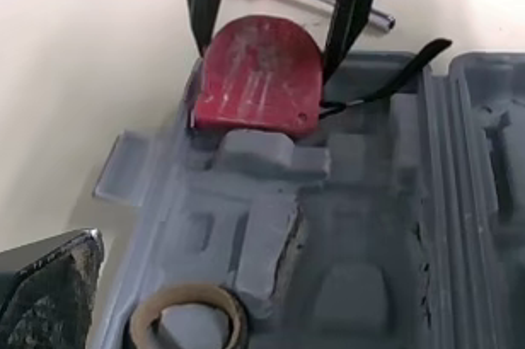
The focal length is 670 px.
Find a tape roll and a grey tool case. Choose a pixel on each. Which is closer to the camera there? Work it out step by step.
Tape roll: at (147, 317), depth: about 23.0 cm
Grey tool case: at (380, 242), depth: about 25.4 cm
Compare the depths: 23.0 < 25.4
Closer to the camera: tape roll
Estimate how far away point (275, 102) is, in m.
0.301
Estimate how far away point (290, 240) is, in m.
0.255
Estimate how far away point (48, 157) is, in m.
0.315
